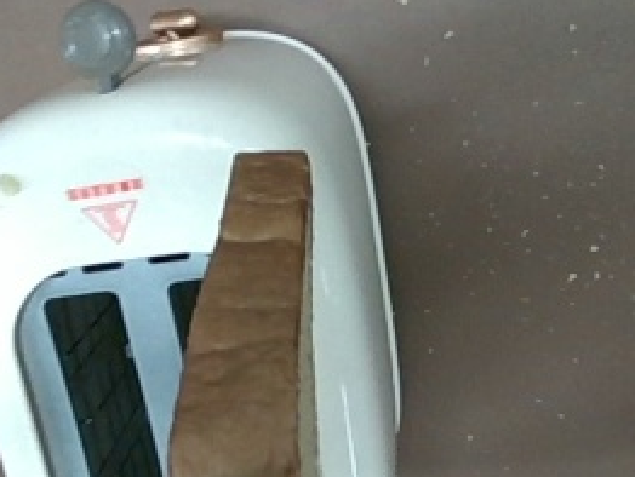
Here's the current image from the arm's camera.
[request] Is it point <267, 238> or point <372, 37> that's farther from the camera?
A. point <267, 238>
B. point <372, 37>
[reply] B
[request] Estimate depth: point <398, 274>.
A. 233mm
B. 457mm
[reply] B
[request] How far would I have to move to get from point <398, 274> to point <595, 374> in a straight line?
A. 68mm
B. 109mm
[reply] B
